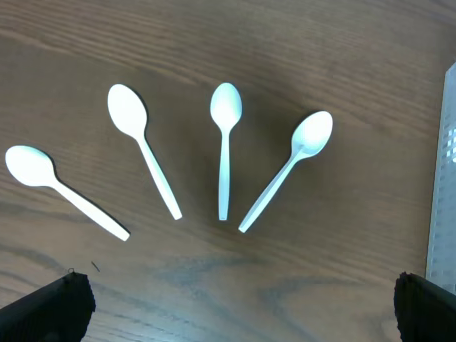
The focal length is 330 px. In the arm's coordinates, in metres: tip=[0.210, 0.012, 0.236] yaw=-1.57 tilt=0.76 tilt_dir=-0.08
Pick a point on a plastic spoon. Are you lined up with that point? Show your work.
Plastic spoon: pixel (127, 109)
Going straight down, the gripper lands at: (218, 281)
Offset right in the picture ≈ -0.108 m
Offset up in the picture ≈ 0.184 m
Picture right, in the arm's axes = (cos(yaw), sin(yaw)) = (cos(-1.57), sin(-1.57)) = (0.001, -1.000)
Picture up, in the arm's axes = (-sin(yaw), cos(yaw)) = (1.000, 0.001)
Move = offset right × picture right + offset up × picture up = -0.108 × (0.001, -1.000) + 0.184 × (1.000, 0.001) = (0.184, 0.108) m
Target = tip + move = (0.210, 0.012) + (0.184, 0.108) = (0.394, 0.120) m
Length of the move = √(0.184² + 0.108²) = 0.213 m
Lined up (within 0.02 m)? 0.213 ≥ 0.02, so no
